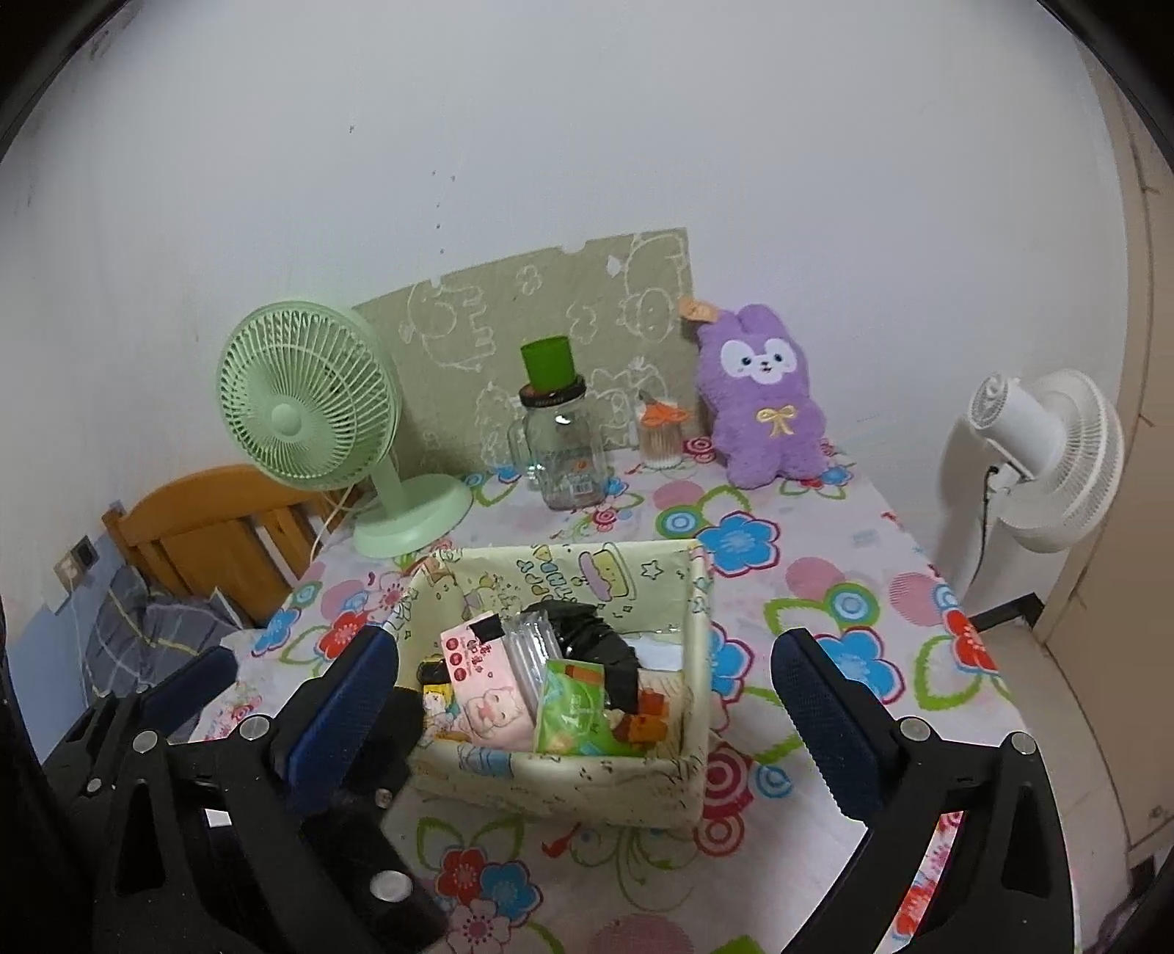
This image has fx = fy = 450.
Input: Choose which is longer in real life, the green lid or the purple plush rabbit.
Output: the purple plush rabbit
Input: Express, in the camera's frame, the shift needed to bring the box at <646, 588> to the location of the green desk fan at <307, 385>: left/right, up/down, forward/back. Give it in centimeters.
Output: left by 29.6cm; up by 16.5cm; forward by 5.5cm
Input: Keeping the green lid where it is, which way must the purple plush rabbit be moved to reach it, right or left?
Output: left
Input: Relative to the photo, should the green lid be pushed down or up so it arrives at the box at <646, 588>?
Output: down
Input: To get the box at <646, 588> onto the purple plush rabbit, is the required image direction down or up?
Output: up
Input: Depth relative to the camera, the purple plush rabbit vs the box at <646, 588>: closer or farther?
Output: farther
